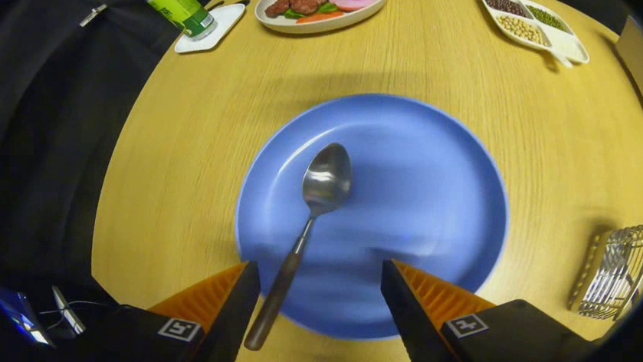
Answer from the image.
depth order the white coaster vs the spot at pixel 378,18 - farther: the white coaster
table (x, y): 193,114
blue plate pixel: 431,192
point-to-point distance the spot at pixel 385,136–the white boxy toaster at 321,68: not visible
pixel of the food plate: 323,0
